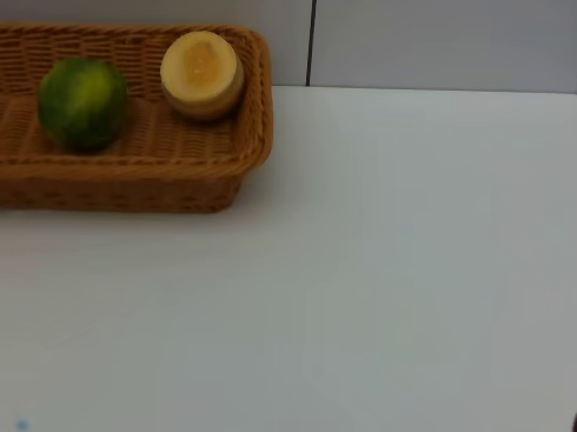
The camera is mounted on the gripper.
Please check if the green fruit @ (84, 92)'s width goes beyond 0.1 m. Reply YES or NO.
NO
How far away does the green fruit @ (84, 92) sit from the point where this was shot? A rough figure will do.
54 cm
